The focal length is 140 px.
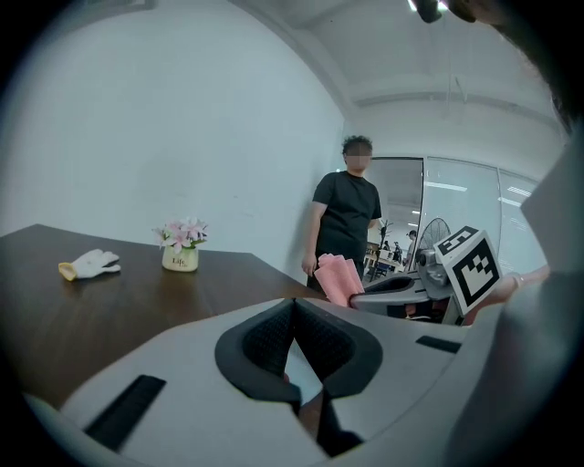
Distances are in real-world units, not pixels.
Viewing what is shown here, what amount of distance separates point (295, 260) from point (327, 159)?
3.852ft

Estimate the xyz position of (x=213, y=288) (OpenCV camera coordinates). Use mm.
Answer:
(-246, 174, 371)

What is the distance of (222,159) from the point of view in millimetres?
675

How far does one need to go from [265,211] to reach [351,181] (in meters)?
0.682

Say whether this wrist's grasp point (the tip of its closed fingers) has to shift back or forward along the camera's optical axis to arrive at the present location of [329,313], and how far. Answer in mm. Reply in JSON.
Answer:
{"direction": "back", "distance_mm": 29}

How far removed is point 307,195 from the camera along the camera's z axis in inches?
51.16

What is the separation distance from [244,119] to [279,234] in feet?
2.819

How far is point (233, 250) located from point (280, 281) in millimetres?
425

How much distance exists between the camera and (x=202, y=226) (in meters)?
0.416

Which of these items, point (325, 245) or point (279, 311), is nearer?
point (279, 311)

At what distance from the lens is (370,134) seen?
2117 mm

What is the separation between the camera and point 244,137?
2.411 ft

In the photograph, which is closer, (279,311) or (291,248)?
(279,311)

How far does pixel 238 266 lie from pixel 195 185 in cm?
47.3

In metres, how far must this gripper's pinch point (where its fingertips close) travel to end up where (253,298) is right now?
0.343

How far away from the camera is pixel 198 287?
34.7cm

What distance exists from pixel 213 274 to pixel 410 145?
3.035 m

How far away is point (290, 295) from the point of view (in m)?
0.475

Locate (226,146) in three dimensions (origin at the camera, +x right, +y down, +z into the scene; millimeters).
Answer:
(-388, -493, 674)

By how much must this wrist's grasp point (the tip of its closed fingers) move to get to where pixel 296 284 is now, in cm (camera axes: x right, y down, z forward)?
(0.0, 17.8, 48.1)

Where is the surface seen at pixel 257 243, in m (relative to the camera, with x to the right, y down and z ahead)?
(-0.259, 0.079, 0.961)

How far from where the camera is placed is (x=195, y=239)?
377mm

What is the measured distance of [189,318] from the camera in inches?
8.82

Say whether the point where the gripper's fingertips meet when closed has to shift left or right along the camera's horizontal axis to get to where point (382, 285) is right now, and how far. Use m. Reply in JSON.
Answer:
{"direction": "right", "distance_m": 0.129}

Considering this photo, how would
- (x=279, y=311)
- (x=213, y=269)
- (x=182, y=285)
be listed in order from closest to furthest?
(x=279, y=311) < (x=182, y=285) < (x=213, y=269)

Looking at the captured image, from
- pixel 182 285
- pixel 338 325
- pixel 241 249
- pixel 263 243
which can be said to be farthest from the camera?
pixel 263 243
